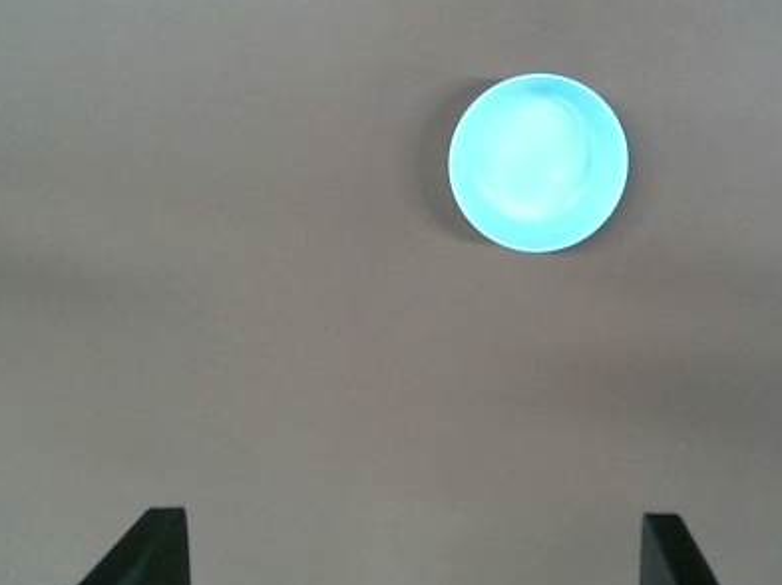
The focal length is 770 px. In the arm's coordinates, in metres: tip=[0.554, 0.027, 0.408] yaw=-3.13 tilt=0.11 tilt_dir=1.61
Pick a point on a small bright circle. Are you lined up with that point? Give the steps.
Small bright circle: pixel (540, 142)
Going straight down, the gripper lands at: (450, 208)
Offset right in the picture ≈ 0.066 m
Offset up in the picture ≈ 0.047 m
Picture right, in the arm's axes = (cos(yaw), sin(yaw)) = (cos(-3.13), sin(-3.13)) = (-1.000, -0.012)
Picture up, in the arm's axes = (-sin(yaw), cos(yaw)) = (0.012, -1.000)
Move = offset right · picture right + offset up · picture up = 0.066 · (-1.000, -0.012) + 0.047 · (0.012, -1.000) = (-0.065, -0.048) m
Goal = tip + move = (0.554, 0.027) + (-0.065, -0.048) = (0.489, -0.021) m
Distance to move = √((-0.065)² + (-0.048)²) = 0.081 m
Lined up (within 0.02 m)? 0.081 ≥ 0.02, so no
